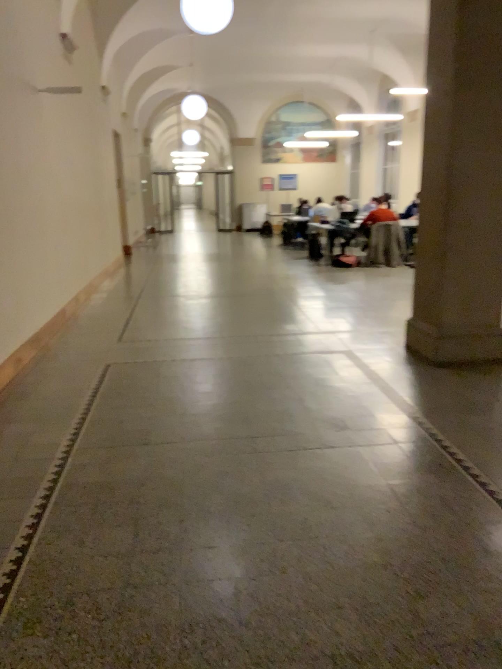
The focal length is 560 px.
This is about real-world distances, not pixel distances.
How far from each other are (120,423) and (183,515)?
114 centimetres

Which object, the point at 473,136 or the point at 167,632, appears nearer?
the point at 167,632

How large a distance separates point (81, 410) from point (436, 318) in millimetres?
2798

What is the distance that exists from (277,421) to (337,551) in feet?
4.32

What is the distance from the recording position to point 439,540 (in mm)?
2275

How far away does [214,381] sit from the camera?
420cm

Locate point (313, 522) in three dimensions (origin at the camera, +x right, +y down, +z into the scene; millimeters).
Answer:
(275, 843, 2414)

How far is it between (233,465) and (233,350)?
6.87 feet

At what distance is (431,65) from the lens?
4.20 meters

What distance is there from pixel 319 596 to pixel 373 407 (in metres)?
1.81

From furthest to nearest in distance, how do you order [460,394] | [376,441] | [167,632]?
[460,394] > [376,441] > [167,632]

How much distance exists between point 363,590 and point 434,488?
84 cm

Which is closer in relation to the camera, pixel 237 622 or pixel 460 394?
pixel 237 622

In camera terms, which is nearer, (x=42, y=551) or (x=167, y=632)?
(x=167, y=632)

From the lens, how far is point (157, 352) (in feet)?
16.1

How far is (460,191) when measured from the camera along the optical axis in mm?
4293

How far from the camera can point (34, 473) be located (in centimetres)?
289

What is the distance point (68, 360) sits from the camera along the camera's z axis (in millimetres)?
4738

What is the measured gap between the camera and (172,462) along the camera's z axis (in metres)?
2.96

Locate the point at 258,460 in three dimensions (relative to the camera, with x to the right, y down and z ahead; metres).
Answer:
(0.05, 0.71, 2.98)

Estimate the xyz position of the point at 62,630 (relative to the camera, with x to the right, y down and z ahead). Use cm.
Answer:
(-62, 100, 185)

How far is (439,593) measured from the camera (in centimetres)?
198

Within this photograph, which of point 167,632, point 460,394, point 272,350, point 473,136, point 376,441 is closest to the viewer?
point 167,632
